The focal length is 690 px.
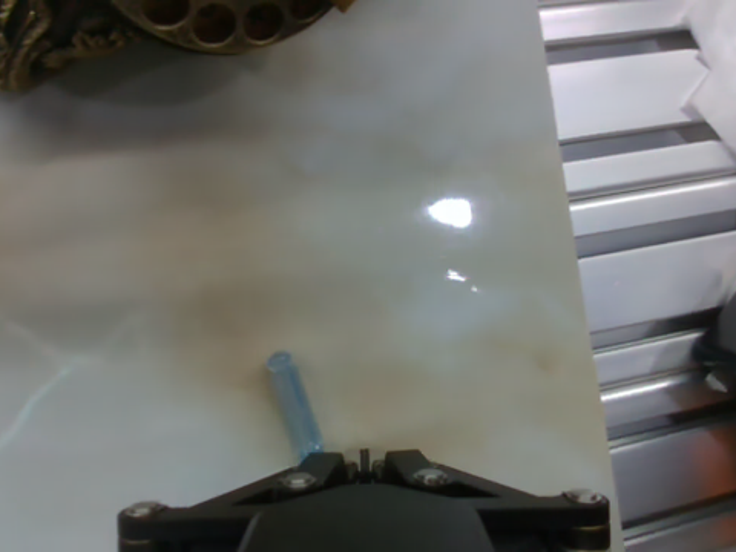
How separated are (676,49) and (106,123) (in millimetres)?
231

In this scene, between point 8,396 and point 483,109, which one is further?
point 483,109

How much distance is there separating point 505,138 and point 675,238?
8.8 cm

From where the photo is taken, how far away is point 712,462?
0.300 meters

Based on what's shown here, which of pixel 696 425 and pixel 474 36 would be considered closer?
pixel 474 36

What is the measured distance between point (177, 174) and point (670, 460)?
23.3 centimetres

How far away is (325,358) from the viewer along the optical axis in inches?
10.31

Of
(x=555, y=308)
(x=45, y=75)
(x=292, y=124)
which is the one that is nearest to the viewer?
(x=45, y=75)

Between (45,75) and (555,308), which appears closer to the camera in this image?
(45,75)

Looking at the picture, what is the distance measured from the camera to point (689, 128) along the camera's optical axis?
294mm

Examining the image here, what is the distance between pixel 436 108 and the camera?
0.269 m

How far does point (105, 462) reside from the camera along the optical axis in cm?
24.7

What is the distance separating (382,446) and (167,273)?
10.4cm

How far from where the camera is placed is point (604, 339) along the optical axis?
289 mm

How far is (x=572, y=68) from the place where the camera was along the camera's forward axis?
0.282 metres

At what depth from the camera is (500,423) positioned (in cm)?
27.7

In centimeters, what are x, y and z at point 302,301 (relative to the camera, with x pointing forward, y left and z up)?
(26.0, 2.4, -0.9)

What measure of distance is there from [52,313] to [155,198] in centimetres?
5.3

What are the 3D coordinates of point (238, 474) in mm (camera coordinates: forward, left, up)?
(256, 48, -73)

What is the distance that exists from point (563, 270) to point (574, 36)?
96 millimetres

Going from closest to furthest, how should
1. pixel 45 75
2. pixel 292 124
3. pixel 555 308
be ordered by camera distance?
pixel 45 75 → pixel 292 124 → pixel 555 308

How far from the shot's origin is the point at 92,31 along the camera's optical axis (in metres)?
0.213

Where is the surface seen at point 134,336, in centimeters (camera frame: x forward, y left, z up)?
(24.8, 8.3, -2.1)
